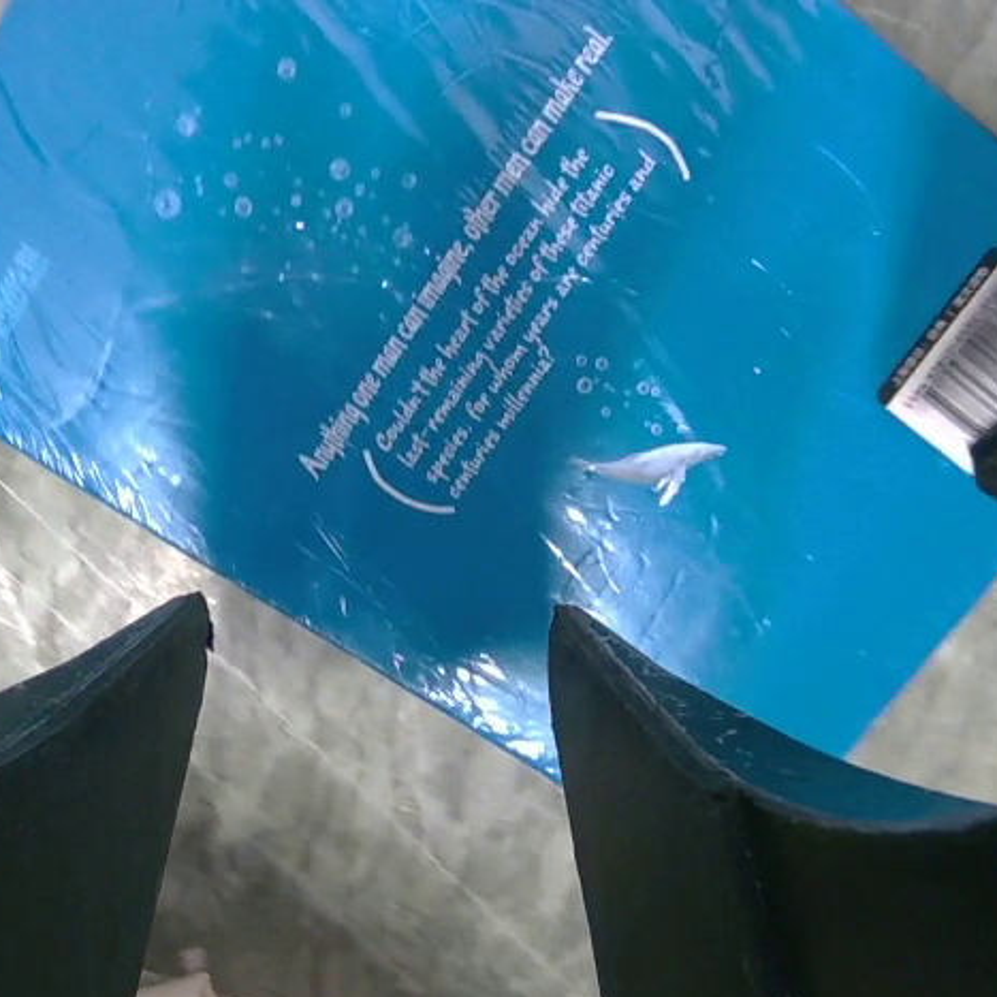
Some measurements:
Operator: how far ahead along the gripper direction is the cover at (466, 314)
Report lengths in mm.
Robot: Roughly 45 millimeters ahead of the tips.
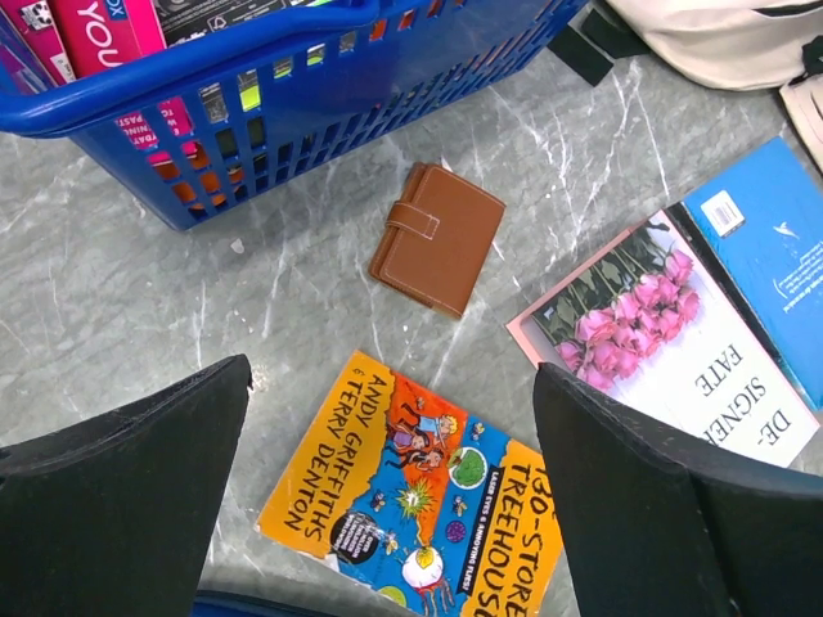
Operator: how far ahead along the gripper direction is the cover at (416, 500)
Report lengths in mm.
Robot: Roughly 35 millimeters ahead of the tips.
